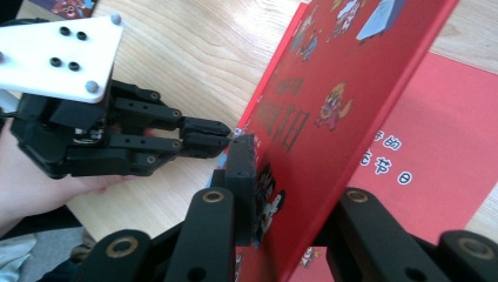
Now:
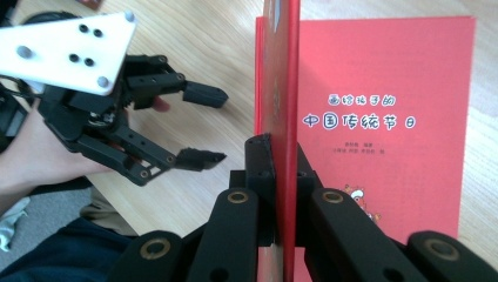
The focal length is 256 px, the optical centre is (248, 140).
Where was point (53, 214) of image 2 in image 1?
[58, 255]
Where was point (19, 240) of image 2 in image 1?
out of view
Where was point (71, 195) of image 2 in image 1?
[77, 234]
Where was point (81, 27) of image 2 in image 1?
moved
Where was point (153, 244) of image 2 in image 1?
on the gripper
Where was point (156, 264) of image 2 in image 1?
on the gripper
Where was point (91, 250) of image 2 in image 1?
out of view
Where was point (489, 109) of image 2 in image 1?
out of view
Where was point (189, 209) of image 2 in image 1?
hidden
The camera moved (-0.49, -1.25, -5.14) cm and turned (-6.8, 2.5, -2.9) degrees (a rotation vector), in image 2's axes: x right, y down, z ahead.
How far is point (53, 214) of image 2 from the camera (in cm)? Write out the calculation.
In image 1: (58, 255)
Lens distortion: small
Corrected for the turn = (58, 255) rotated by (6.8, -2.5, 2.9) degrees = (44, 214)
Disparity in x = 44 - 53 = -9 px, too small to triangulate
Depth by eye ≈ 140.6 cm
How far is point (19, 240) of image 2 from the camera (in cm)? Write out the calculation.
In image 1: out of view, so can't triangulate
Depth by eye ≈ 150.3 cm
